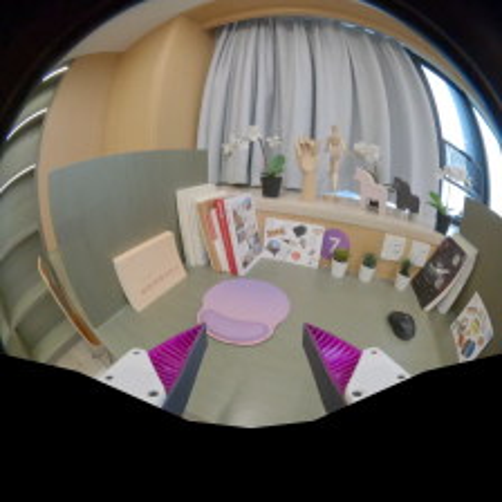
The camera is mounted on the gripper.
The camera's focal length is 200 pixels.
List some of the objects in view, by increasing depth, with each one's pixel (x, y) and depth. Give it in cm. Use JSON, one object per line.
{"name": "black computer mouse", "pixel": [400, 323], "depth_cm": 35.5}
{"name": "purple mouse pad", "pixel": [243, 310], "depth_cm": 47.7}
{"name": "small potted plant", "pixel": [404, 270], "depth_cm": 51.4}
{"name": "black horse figurine", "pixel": [408, 200], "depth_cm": 53.0}
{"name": "small potted plant", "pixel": [368, 265], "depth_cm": 57.5}
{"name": "book", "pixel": [205, 205], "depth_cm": 58.1}
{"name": "book", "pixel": [214, 218], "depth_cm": 58.3}
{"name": "pink horse figurine", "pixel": [368, 189], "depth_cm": 59.4}
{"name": "white orchid plant", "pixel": [254, 135], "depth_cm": 60.2}
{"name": "small potted plant", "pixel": [339, 256], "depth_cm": 60.2}
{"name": "wooden hand model", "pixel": [308, 151], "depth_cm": 60.8}
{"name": "book", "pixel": [189, 220], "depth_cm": 61.8}
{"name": "book", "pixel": [243, 227], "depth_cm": 62.7}
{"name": "wooden mannequin figure", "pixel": [335, 144], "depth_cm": 64.6}
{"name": "sticker sheet", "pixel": [285, 240], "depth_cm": 69.9}

